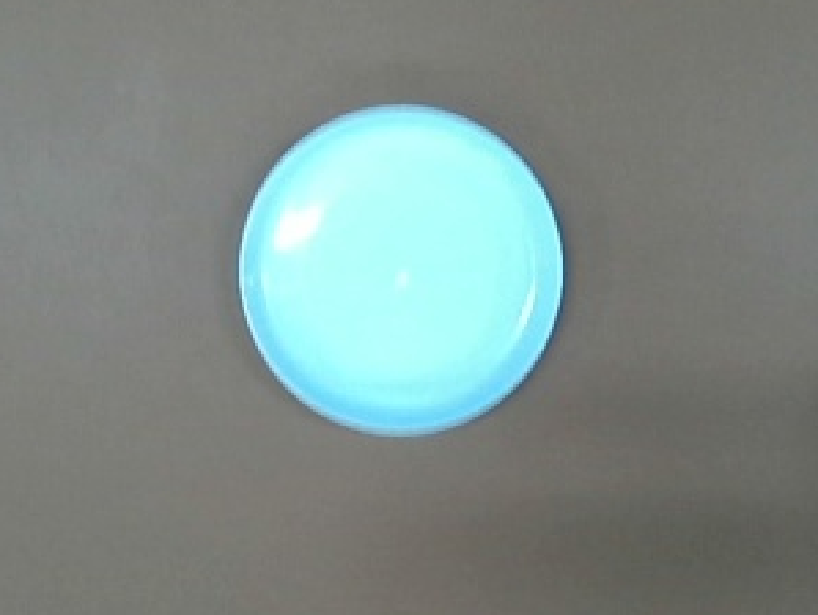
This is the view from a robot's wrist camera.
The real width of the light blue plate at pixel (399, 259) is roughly 18.5 centimeters.
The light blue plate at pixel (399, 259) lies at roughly 62.3 centimeters from the camera.
